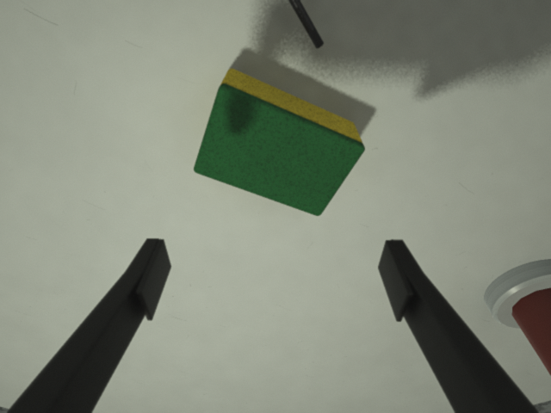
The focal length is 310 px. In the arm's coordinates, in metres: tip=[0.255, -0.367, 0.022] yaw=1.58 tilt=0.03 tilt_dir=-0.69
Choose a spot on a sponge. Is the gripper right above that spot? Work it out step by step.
Sponge: at (276, 144)
Spot straight below the gripper: (277, 156)
Offset right in the image ≈ -0.001 m
Offset up in the image ≈ 0.008 m
Image right, in the arm's axes = (cos(yaw), sin(yaw)) = (cos(1.58), sin(1.58)) = (-0.009, 1.000)
Image up, in the arm's axes = (-sin(yaw), cos(yaw)) = (-1.000, -0.009)
Move = offset right · image right + offset up · image up = -0.001 · (-0.009, 1.000) + 0.008 · (-1.000, -0.009) = (-0.008, -0.001) m
Goal = tip + move = (0.255, -0.367) + (-0.008, -0.001) = (0.247, -0.368) m
Distance to move = √((-0.008)² + (-0.001)²) = 0.008 m
Lined up (within 0.02 m)? 0.008 < 0.02, so yes
